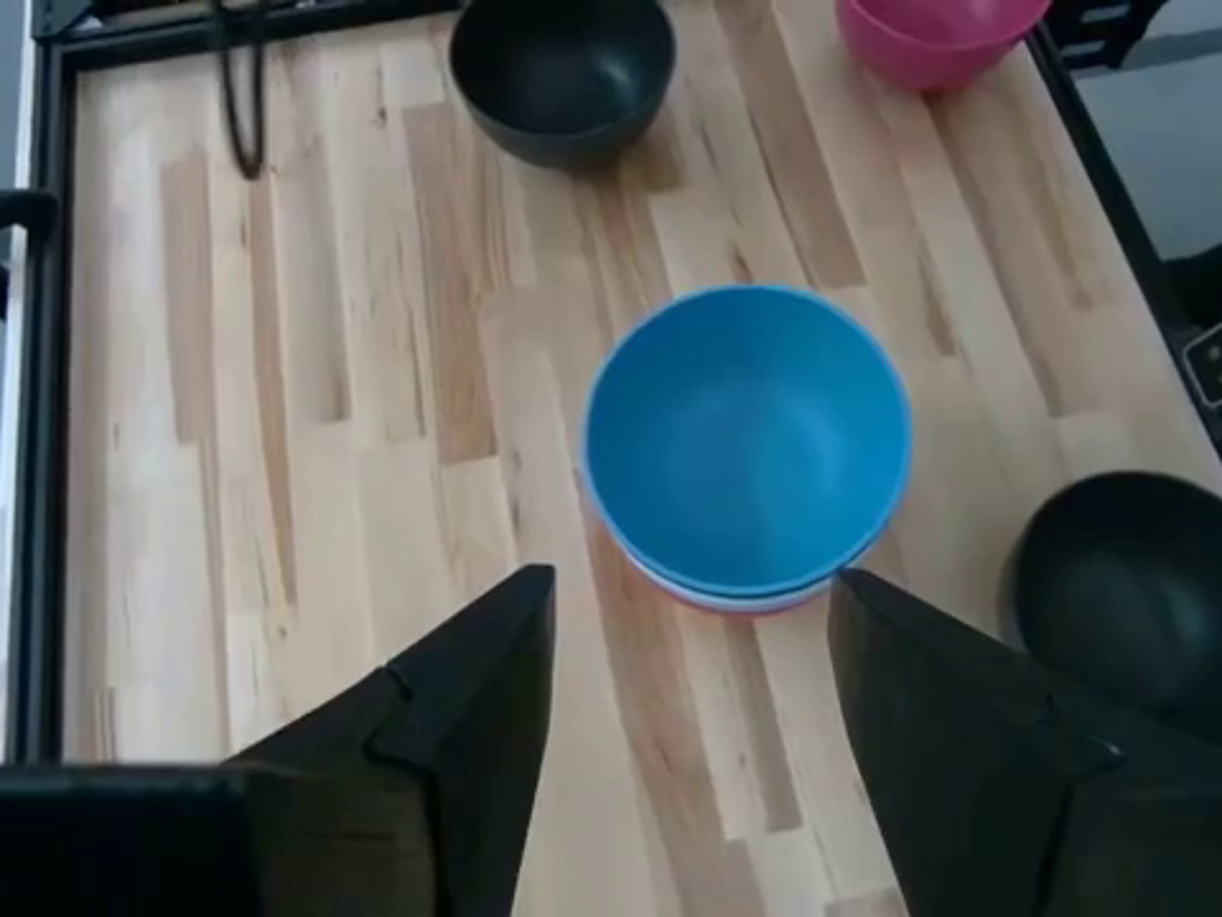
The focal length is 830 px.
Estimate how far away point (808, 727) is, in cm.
47.3
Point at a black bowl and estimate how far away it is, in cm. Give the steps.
Position in the image: (561, 64)
Opposite edges: (456, 84), (668, 84)
Size in the image = 668 - 456 = 212 px
Real size ≈ 14.4 cm
Distance from the camera = focal length * real size / size in the image = 830 * 14.4 / 212 = 56.4 cm
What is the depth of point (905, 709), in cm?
8.3
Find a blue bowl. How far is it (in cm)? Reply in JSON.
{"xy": [747, 408], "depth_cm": 44.0}
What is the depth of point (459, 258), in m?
0.579
